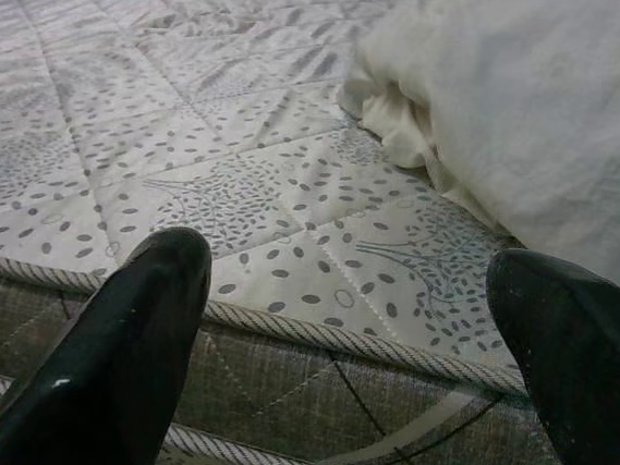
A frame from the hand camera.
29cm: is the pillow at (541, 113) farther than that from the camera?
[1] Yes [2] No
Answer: [2]
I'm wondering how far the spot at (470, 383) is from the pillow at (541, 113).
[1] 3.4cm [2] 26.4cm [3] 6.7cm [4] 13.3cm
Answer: [4]
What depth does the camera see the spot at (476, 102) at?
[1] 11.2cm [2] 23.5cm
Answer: [2]
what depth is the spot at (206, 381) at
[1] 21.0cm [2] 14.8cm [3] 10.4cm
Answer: [1]
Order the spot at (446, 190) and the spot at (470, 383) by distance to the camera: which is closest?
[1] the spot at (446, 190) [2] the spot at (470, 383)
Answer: [2]
